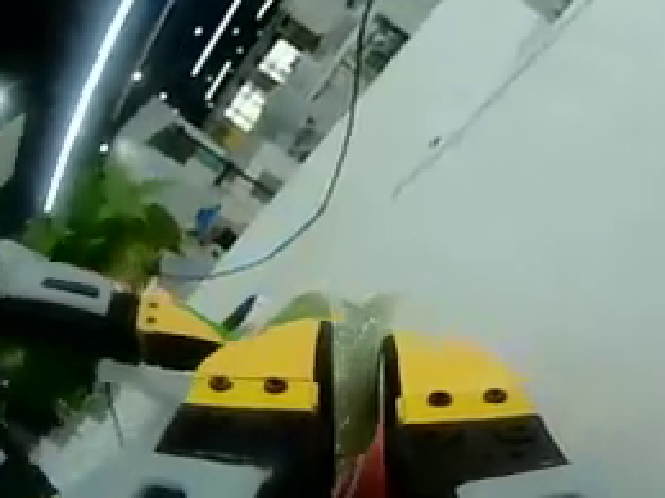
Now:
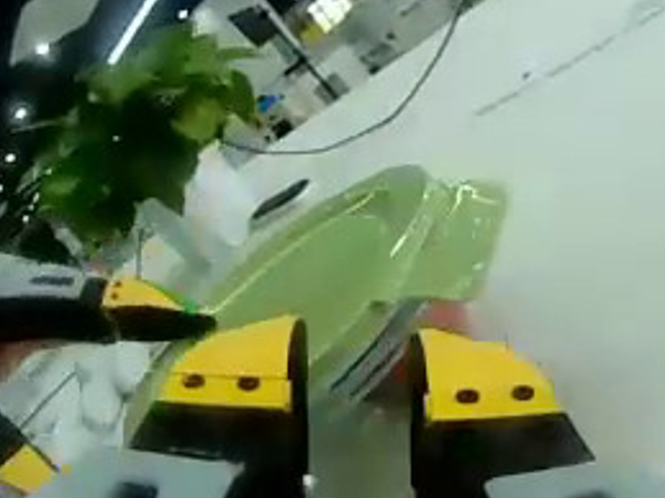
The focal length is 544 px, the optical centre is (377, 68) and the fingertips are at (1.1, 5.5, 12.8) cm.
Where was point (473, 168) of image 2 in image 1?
[405, 253]
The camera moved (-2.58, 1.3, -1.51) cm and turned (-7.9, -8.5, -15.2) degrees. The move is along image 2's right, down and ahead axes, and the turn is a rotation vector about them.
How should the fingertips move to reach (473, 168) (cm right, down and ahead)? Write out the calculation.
In image 1: (405, 253)
Lens distortion: too large to triangulate
Depth ≈ 38.5 cm
Right of the camera ≈ 6.9 cm
Down from the camera ≈ 7.2 cm
From the fingertips = (right, down, depth) − fingertips = (6.9, 7.2, 38.5) − (1.1, 5.5, 12.8) = (5.8, 1.7, 25.7) cm
Would closing now pinch that exact spot? no
